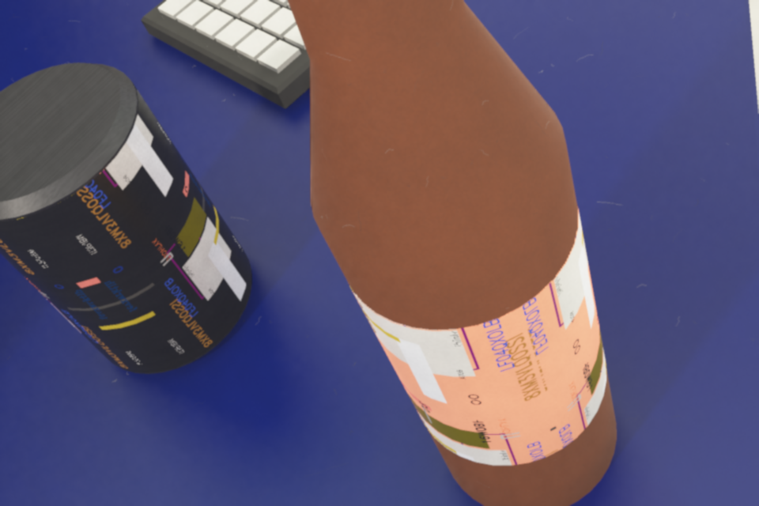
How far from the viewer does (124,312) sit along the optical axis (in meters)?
0.33

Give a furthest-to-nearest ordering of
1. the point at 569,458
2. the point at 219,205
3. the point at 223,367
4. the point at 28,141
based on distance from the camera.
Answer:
the point at 219,205 → the point at 223,367 → the point at 28,141 → the point at 569,458

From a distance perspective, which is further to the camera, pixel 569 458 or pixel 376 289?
pixel 569 458

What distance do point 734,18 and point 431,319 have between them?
274mm

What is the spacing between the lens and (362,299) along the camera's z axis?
8.41 inches

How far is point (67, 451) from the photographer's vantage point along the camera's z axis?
1.181ft

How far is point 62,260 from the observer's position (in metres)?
0.31

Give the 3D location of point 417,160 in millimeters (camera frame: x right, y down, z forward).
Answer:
(7, -18, 173)

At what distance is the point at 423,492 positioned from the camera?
0.31 m

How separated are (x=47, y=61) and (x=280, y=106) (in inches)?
7.08

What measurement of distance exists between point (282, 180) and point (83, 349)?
0.12 meters

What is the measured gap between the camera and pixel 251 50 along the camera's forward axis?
0.46m

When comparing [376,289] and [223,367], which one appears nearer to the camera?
[376,289]

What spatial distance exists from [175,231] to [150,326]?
41 mm

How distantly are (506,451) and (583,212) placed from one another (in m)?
0.14

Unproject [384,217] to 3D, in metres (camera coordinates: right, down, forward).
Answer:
(0.001, -0.007, 0.182)

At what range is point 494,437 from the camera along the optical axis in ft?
0.81

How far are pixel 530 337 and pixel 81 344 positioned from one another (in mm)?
247

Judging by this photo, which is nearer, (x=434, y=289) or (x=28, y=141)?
(x=434, y=289)

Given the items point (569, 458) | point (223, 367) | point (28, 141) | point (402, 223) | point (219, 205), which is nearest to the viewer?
point (402, 223)

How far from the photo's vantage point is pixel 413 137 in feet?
0.56

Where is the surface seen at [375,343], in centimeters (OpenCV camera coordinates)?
(-0.2, 3.5, 34.9)

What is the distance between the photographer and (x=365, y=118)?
0.17 m
